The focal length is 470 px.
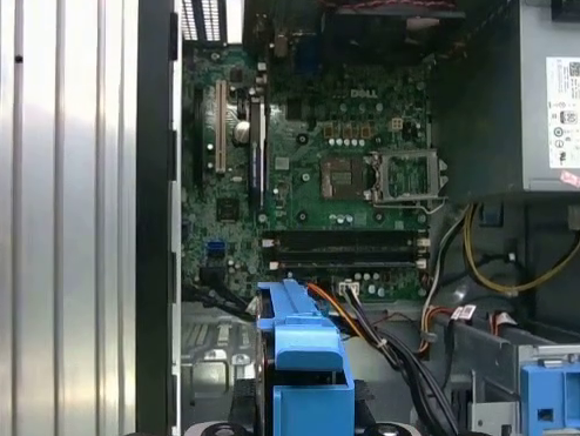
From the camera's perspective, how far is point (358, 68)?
1.531ft

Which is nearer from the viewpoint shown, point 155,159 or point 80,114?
point 155,159

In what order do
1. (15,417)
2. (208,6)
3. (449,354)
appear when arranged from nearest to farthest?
(208,6), (449,354), (15,417)

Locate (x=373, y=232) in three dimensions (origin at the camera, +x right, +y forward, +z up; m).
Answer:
(0.080, 0.450, -0.014)

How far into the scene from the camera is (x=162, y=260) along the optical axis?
0.28 m

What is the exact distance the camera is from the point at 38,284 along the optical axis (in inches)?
17.16

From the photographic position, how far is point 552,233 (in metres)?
0.45

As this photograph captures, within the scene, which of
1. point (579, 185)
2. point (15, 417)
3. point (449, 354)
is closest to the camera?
point (579, 185)

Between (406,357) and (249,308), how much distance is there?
0.454 feet

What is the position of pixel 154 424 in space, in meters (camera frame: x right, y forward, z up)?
(-0.082, 0.276, -0.125)

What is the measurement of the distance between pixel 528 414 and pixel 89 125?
439 mm

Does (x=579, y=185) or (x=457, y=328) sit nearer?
(x=579, y=185)

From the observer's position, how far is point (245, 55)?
44.9cm

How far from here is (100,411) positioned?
437 mm

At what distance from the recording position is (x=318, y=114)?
1.496 feet

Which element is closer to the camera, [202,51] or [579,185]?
[579,185]

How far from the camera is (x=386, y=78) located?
0.47 m

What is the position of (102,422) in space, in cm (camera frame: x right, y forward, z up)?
(-18.1, 43.7, -19.8)

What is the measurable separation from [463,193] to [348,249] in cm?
11.4

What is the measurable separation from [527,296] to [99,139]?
447mm

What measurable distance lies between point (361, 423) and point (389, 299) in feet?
1.12

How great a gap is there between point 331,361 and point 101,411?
398 millimetres

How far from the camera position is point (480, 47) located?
1.247 feet
